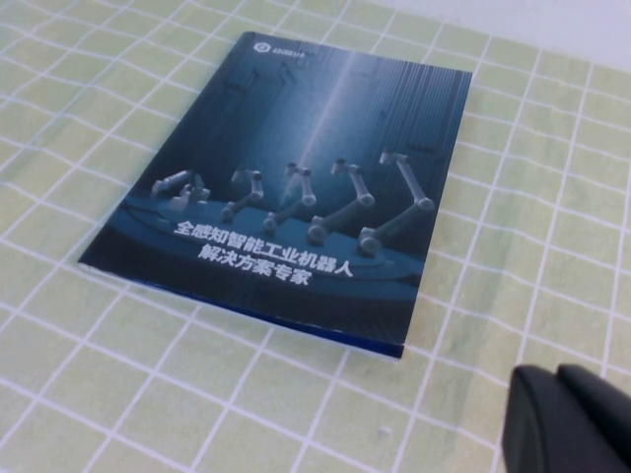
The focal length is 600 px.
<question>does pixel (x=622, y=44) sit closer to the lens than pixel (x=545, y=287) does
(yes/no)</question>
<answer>No.</answer>
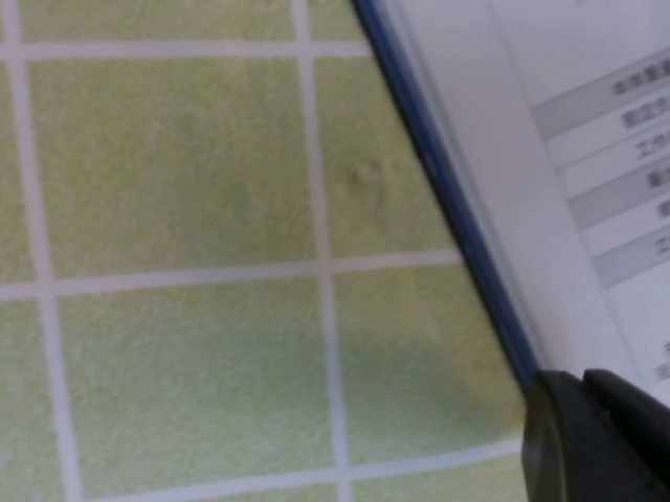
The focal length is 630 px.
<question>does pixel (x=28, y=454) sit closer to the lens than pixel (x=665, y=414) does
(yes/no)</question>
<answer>No.</answer>
